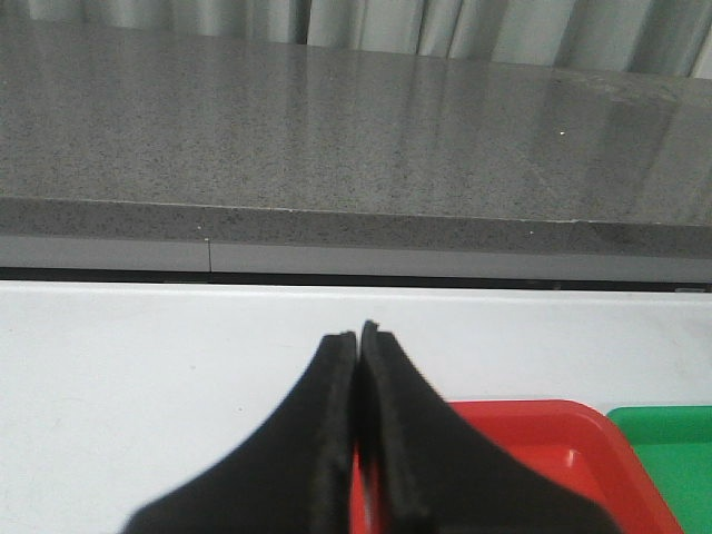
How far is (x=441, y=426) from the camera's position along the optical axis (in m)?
0.077

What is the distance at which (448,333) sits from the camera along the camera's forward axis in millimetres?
558

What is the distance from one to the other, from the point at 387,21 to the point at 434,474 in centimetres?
115.8

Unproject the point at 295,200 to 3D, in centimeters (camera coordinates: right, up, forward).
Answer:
(-6.3, 4.2, 55.4)

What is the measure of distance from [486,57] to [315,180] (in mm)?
773

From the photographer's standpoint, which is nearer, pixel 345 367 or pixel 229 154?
pixel 345 367

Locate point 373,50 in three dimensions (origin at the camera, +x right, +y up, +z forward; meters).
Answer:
(0.034, 0.404, 1.153)

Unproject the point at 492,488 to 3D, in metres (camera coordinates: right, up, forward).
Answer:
(0.015, -0.028, 0.062)

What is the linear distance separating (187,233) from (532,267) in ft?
1.248

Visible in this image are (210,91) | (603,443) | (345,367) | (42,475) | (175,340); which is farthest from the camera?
(210,91)

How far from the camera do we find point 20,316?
0.513m

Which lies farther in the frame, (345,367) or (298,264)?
(298,264)

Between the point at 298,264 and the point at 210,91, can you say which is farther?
the point at 210,91

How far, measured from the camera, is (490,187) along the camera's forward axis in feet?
2.063

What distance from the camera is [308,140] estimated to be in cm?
68.9

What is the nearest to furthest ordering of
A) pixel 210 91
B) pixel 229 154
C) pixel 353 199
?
pixel 353 199, pixel 229 154, pixel 210 91

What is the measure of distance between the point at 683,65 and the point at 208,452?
1.273 meters

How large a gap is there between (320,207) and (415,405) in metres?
0.471

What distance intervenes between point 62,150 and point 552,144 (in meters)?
0.615

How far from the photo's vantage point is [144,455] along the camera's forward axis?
408 mm

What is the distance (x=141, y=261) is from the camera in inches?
22.32

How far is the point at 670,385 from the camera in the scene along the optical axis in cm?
52.2

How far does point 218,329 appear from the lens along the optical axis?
52.6 cm
